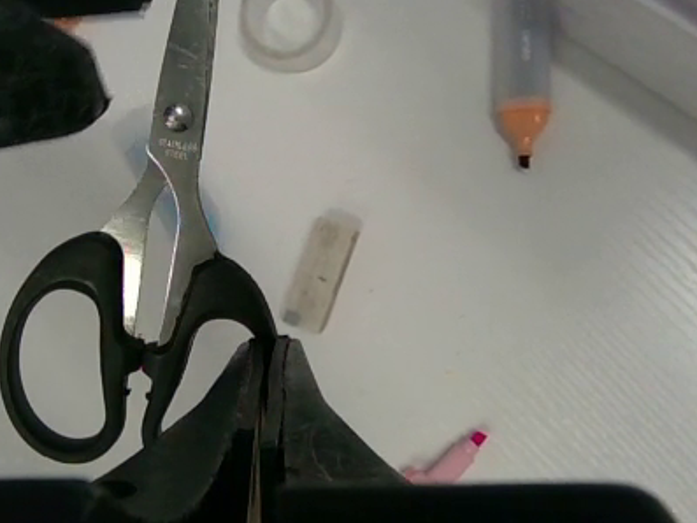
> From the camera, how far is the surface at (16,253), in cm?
Roughly 39.0 cm.
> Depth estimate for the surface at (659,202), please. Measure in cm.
Roughly 30.6 cm.
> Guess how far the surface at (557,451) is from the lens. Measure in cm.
Roughly 30.5 cm.
